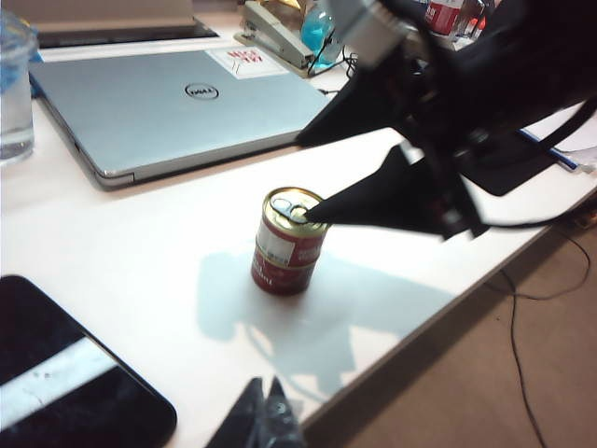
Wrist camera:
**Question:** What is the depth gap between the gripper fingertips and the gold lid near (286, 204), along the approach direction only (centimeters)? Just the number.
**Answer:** 22.4

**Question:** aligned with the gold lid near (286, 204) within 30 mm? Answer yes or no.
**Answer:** No.

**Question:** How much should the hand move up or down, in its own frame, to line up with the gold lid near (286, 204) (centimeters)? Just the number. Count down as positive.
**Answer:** 6.3

